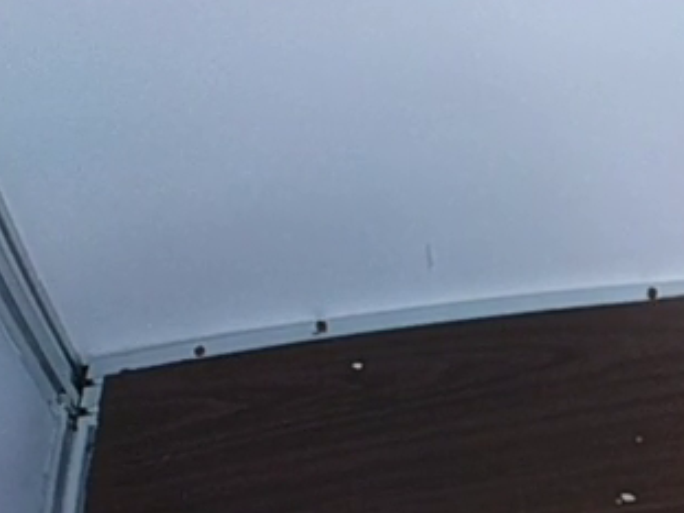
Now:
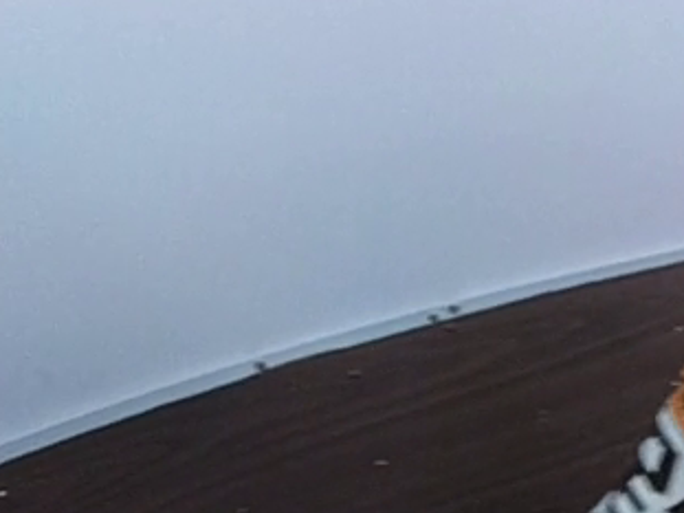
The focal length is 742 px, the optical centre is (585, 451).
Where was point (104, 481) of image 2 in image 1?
[481, 376]
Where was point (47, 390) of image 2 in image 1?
[422, 268]
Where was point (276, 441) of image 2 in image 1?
[674, 374]
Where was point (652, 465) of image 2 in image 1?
out of view
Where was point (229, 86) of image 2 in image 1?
out of view
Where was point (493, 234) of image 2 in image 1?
out of view
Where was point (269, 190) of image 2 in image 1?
out of view
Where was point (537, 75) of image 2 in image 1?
out of view
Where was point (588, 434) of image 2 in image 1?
out of view
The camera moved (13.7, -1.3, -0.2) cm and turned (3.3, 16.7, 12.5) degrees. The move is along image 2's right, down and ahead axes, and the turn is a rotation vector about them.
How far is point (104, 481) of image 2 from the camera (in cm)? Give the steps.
Match in image 1: (481, 376)
Lens distortion: too large to triangulate
Estimated depth ~ 47.5 cm
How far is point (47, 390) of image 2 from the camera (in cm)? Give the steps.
Match in image 1: (422, 268)
Lens distortion: too large to triangulate
Estimated depth ~ 48.9 cm
